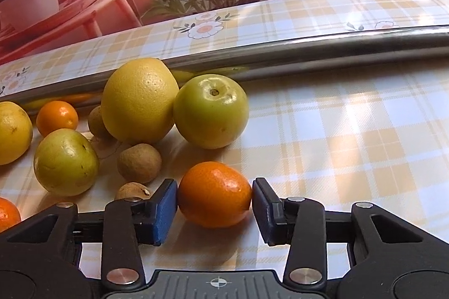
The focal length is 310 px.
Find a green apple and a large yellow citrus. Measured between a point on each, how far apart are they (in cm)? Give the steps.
Green apple: at (211, 111), depth ≈ 18.0 cm
Large yellow citrus: at (140, 93), depth ≈ 19.0 cm
Offset in the image plane ≈ 4.6 cm
Depth offset = 19.0 - 18.0 = 1.0 cm
Distance = √(offset in the image plane² + depth offset²) = √(4.6² + 1.0²) = 4.7 cm
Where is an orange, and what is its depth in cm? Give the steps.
Pixel: (213, 196)
Edges: (203, 226), (225, 165)
Size in the image = √((225 - 203)² + (226 - 165)²) = 65 px
Physical size ≈ 2.9 cm
Distance from the camera = focal length × physical size / size in the image = 310 × 2.9 / 65 = 13.8 cm
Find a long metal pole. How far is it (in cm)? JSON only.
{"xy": [285, 57], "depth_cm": 22.3}
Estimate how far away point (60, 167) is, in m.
0.18
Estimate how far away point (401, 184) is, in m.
0.15
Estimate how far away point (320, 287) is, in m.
0.06
